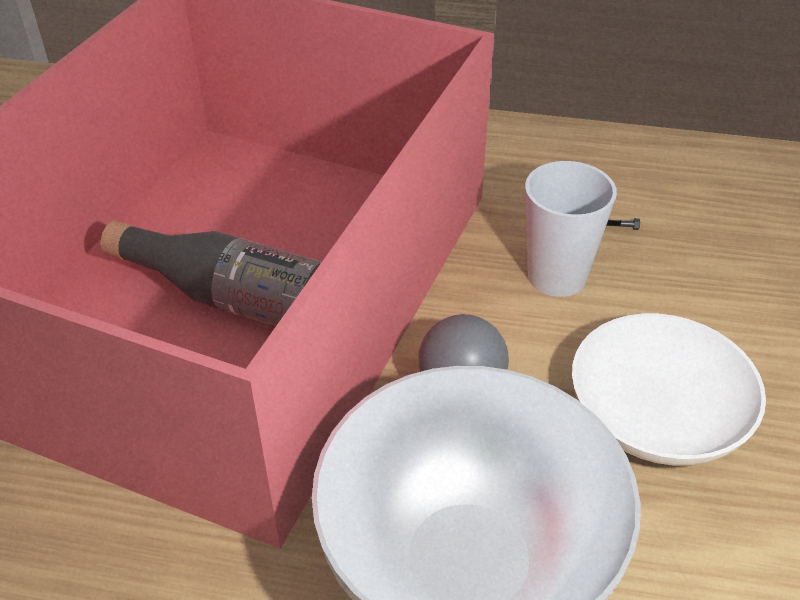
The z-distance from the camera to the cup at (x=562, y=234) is 73 centimeters.
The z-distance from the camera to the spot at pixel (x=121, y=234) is 77 centimeters.
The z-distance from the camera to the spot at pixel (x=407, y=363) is 73 centimeters.
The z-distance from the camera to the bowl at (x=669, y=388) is 71 centimeters.
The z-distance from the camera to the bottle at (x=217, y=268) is 73 centimeters.
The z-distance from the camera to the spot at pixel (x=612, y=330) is 71 centimeters.
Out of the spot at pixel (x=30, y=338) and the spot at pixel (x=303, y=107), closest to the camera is the spot at pixel (x=30, y=338).
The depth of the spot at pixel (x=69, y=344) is 55 centimeters.
